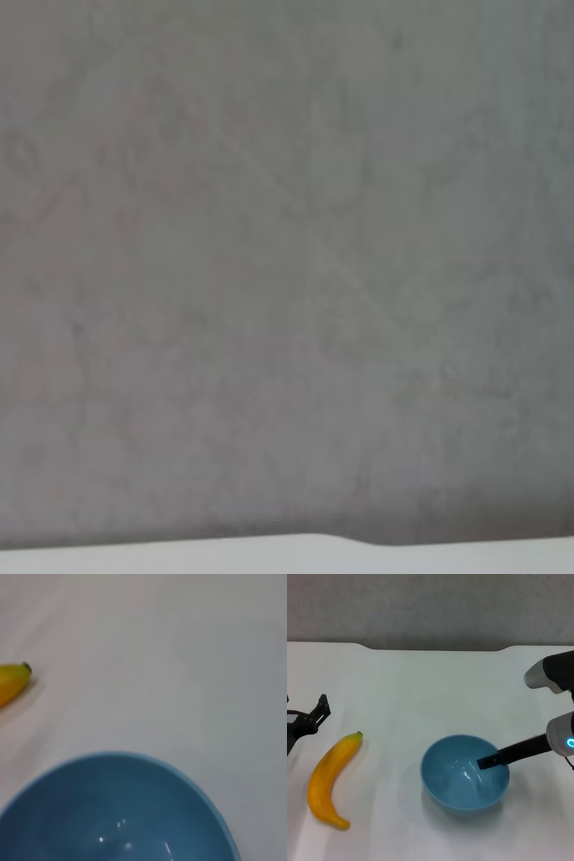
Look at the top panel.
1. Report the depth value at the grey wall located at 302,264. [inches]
20.5 in
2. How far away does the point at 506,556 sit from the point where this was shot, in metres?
0.510 m
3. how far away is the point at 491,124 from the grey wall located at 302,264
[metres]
0.168 m
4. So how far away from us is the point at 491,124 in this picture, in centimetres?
52.1 cm
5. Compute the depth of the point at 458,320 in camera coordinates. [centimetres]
54.0 cm
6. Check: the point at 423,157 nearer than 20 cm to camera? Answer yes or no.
no
